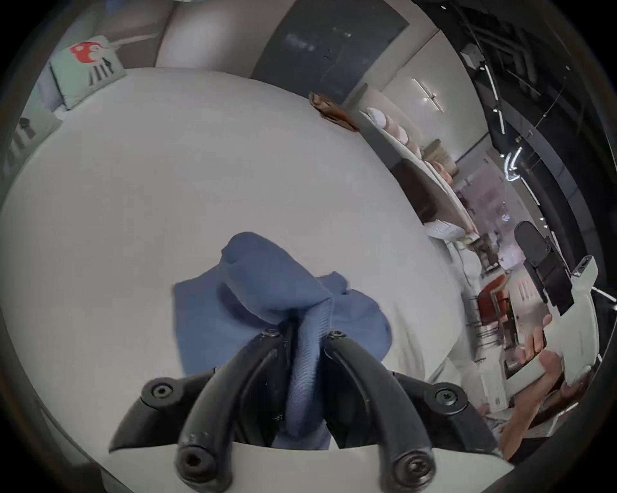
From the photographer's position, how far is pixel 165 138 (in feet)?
0.854

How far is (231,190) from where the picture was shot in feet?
0.927

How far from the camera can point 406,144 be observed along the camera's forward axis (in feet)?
8.439

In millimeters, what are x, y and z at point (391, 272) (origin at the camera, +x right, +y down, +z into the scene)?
(192, 60, 394)

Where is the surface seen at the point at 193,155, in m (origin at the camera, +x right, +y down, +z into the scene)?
(-0.222, -0.174, 0.277)

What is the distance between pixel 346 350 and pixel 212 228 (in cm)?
23.1

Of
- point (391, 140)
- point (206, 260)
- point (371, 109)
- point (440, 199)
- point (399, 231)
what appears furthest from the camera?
point (371, 109)

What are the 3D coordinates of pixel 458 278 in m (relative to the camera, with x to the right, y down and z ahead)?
(2.551, 0.554, 2.413)

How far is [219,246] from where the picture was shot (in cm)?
22.5

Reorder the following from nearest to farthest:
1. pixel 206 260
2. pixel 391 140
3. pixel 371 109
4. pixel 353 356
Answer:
pixel 353 356 → pixel 206 260 → pixel 391 140 → pixel 371 109

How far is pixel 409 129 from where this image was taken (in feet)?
8.774

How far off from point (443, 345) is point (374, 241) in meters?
0.364

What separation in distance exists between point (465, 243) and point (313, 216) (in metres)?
5.379

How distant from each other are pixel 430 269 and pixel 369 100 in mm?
2868

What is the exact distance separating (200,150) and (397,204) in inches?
26.17

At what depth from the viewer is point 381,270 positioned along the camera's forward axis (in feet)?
1.230

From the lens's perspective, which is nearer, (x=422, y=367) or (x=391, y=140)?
(x=422, y=367)

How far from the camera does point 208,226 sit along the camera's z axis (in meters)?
0.231

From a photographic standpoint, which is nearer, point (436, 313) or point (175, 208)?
point (175, 208)

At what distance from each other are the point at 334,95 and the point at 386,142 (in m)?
1.278

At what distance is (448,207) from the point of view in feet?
5.244

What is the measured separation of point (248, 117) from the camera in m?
0.452
